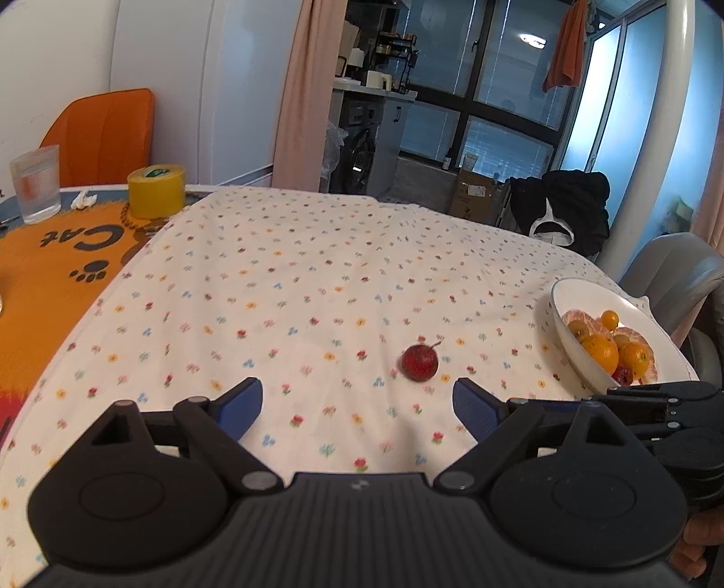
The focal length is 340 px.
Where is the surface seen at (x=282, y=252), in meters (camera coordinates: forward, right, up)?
(0.330, -0.077, 0.050)

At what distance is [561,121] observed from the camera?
202.1 centimetres

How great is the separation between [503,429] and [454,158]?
284.6 centimetres

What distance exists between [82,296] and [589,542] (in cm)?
34.4

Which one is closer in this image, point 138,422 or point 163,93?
point 138,422

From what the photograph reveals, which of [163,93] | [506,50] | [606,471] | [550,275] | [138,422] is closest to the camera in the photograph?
[606,471]

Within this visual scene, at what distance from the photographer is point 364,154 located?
1.846 meters

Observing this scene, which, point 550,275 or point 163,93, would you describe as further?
point 163,93

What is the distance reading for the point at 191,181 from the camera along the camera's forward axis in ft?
2.725

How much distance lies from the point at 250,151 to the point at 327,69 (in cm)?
43.6

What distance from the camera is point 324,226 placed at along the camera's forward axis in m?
0.399

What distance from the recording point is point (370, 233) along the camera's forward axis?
401 mm

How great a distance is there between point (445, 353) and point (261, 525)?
0.225 m

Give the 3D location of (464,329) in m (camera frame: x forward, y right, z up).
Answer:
(0.284, 0.092, -0.023)

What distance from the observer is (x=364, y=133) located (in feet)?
5.625

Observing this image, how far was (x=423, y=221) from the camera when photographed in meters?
0.470

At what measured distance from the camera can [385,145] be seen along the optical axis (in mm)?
2206

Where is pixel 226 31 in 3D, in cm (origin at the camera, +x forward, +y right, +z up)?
(59.5, -33.3, 68.6)

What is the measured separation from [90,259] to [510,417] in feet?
1.241

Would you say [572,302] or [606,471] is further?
[572,302]

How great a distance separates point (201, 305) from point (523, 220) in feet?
3.880

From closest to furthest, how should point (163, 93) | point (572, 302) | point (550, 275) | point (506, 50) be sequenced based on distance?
point (572, 302)
point (550, 275)
point (163, 93)
point (506, 50)

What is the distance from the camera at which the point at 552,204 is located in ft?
3.485
